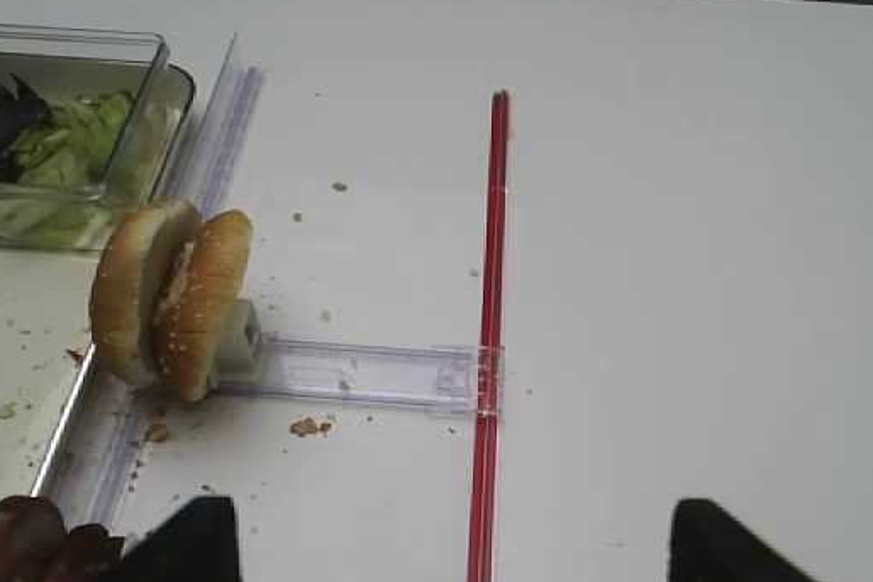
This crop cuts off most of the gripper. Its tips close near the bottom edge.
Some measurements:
Where do I need to move, side to side and up and down, to be pointing at the meat patties at column 22, row 572? In cm, please. Use signs: + is right and up.
=> [-14.6, -10.6]
How far is it, along the gripper's heading, from the fingertips to the meat patties at column 22, row 572? In cm, please.
=> 13.6
